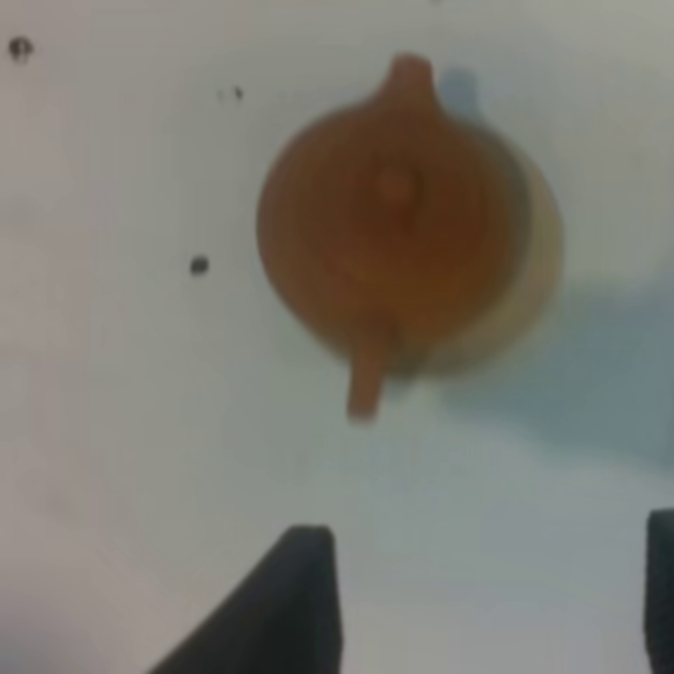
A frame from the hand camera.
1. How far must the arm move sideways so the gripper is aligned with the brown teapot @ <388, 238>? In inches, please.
left: 0.7 in
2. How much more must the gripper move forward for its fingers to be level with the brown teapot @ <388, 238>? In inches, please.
roughly 6.5 in
